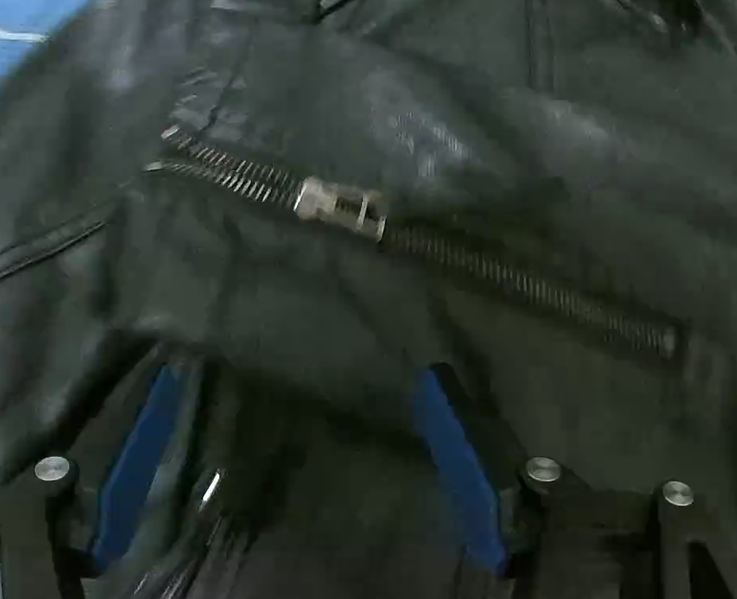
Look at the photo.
Query: Pixel [529, 466] is how far from the camera in cm? No need to be exact. Leave out the unit.
Result: 8
Query: How far off is pixel [244, 450] from whoever took this picture in cm? No need to be exact. Leave out the unit.
Result: 13
Query: Please report the distance between the lens and pixel [32, 280]. Measure in cm. No need to be exact. Leave out the unit.
Result: 13
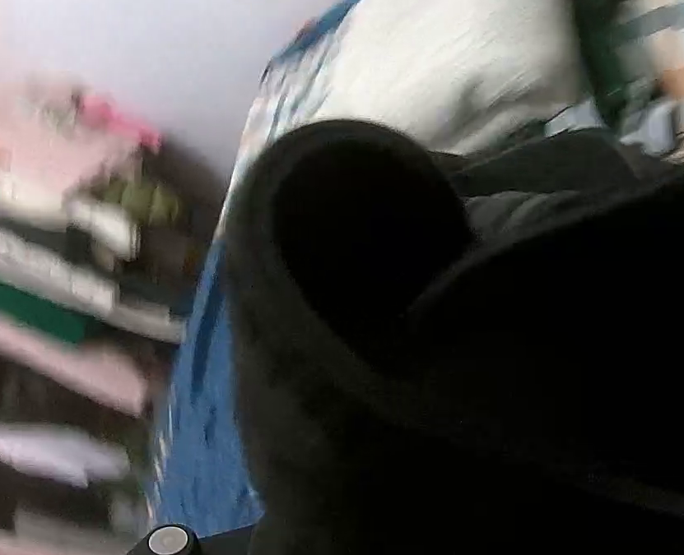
Query: Pixel [181, 67] is how far from the camera in cm? No need to be exact. Leave out the unit.
Result: 143
Query: How far off is pixel [142, 132] from whoever took this picture in cm? No need to be exact. Leave out the unit.
Result: 180
Query: Please report the distance between the lens and pixel [434, 109]. Measure in cm. No need to be exact. Leave out the unit.
Result: 26
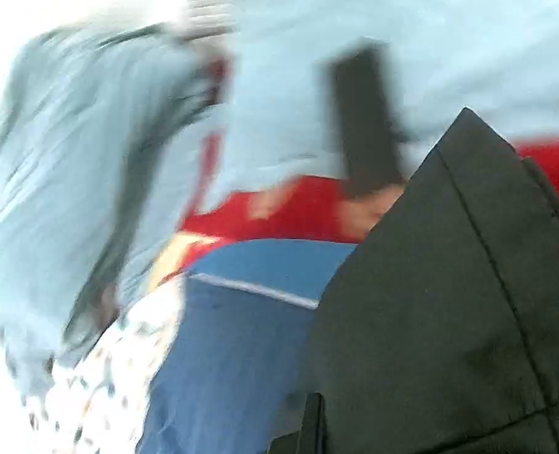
Query: Pixel [176, 42] is how far from the camera in cm? No need to be exact. Leave out the unit.
Result: 45
Query: How far off is pixel [342, 50] from whoever took this picture in cm? No need to be exact. Leave out the unit.
Result: 30
Query: Please report the distance between the lens and pixel [119, 105]. Measure in cm. No need to be exact. Leave out the unit.
Result: 43
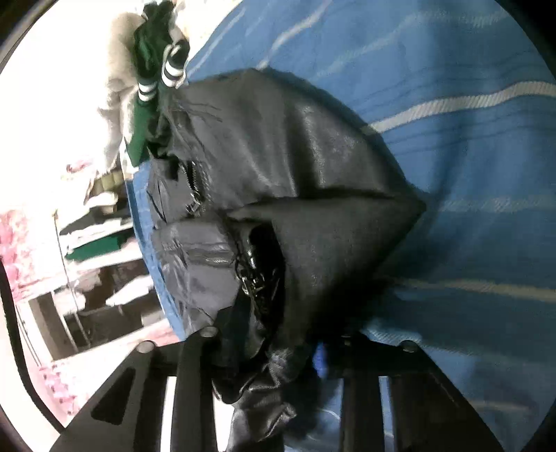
Query: Pixel [412, 348] is how far from the camera in cm? No need to be exact. Leave out the unit.
Result: 7
Query: How far off is pixel [89, 238] from whoever took this picture in cm? No need to be exact. Leave out the unit.
Result: 138
Query: Please report the distance between the lens and pixel [319, 308]. Measure in cm. No need to be exact. Leave out the unit.
Result: 10
